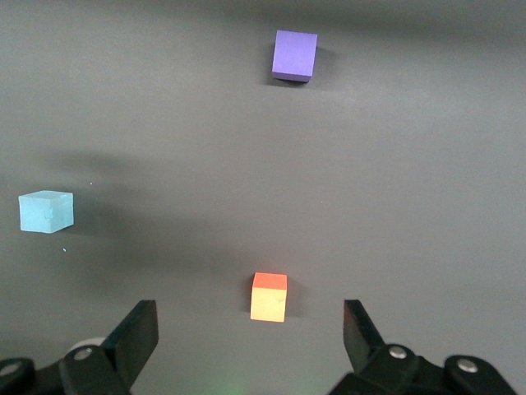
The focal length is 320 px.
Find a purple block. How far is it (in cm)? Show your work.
Location: (294, 51)
Edges: (274, 53), (314, 58)
Size in the image = √((314 - 274)² + (58 - 53)²) = 40 px
Actual size ≈ 5.9 cm
Distance from the camera = focal length · actual size / size in the image = 320 · 5.9 / 40 = 47.2 cm
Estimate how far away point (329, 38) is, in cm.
52.3
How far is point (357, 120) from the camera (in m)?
0.546
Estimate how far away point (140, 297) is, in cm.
63.7
